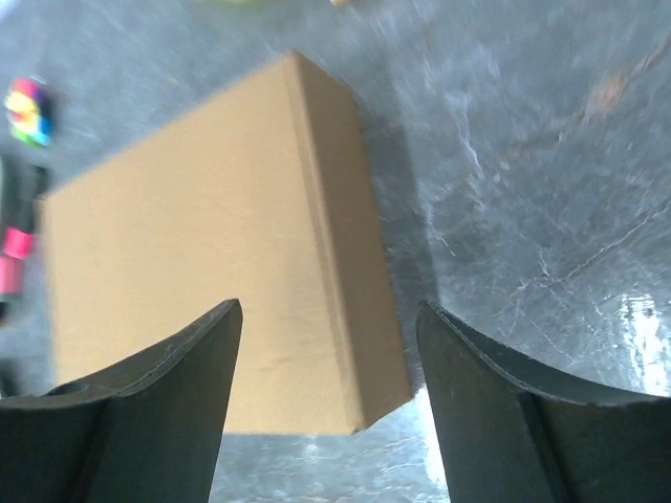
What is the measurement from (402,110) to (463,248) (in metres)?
0.086

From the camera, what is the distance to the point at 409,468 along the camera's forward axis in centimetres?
23.0

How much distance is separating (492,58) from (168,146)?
186mm

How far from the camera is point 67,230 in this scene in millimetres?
300

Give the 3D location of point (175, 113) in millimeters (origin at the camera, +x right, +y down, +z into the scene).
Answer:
(-131, -115, 337)

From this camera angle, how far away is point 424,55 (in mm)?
227

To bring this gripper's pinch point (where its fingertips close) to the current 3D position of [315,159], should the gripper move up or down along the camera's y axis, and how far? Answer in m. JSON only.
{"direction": "up", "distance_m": 0.064}

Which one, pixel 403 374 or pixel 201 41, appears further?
pixel 201 41

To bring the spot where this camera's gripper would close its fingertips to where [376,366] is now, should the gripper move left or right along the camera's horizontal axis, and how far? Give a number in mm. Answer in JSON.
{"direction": "right", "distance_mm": 23}

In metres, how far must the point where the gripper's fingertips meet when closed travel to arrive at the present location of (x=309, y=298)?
0.042

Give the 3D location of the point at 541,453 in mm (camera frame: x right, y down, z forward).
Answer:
(32, 31, 62)

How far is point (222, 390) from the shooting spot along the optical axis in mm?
125

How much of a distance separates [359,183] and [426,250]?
5.2cm

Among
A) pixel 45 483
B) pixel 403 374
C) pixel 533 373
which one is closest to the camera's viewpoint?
pixel 45 483

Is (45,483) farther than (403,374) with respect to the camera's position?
No

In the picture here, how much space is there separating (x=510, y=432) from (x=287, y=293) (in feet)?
0.445

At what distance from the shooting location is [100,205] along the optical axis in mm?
278

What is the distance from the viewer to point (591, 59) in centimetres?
18.6

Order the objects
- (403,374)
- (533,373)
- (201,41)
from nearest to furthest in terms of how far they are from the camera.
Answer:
1. (533,373)
2. (403,374)
3. (201,41)

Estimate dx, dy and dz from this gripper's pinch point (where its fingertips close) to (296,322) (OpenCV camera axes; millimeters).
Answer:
(-16, 12, 45)

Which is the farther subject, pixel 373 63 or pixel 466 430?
pixel 373 63

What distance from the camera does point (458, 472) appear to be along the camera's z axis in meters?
0.102

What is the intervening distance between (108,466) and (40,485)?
11mm

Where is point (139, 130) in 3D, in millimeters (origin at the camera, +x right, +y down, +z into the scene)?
(-172, -109, 362)

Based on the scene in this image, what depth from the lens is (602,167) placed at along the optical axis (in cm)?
18.3

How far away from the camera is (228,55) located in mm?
306

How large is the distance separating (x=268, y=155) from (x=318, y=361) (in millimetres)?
102
